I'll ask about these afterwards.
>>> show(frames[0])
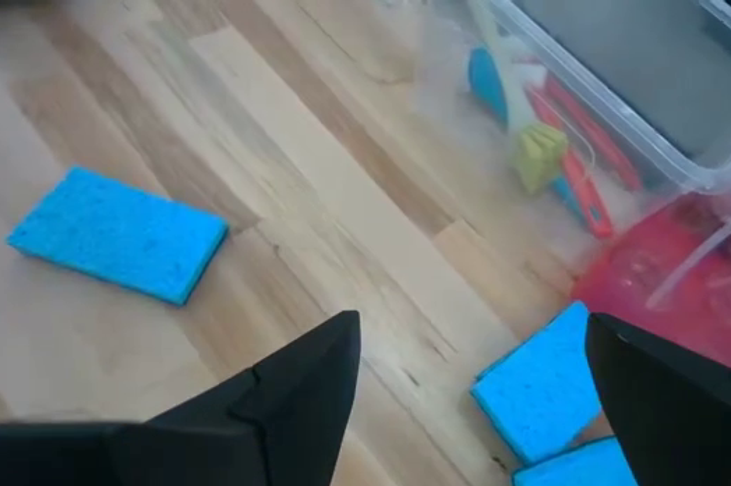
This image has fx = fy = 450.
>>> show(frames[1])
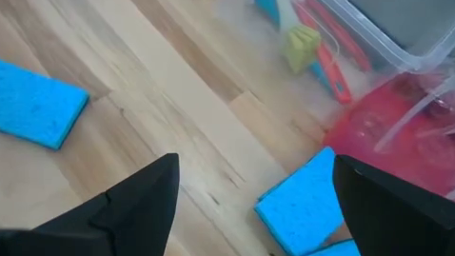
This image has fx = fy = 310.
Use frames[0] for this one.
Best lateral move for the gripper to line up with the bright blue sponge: left.
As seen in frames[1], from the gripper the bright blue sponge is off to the left.
